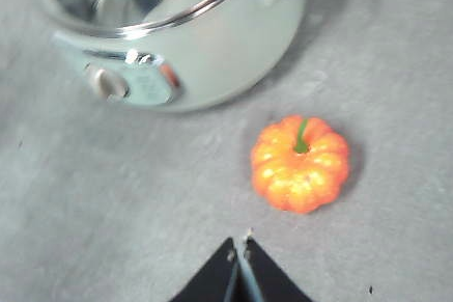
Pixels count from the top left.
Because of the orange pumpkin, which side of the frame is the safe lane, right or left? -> left
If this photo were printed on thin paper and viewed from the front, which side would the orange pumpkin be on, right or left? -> right
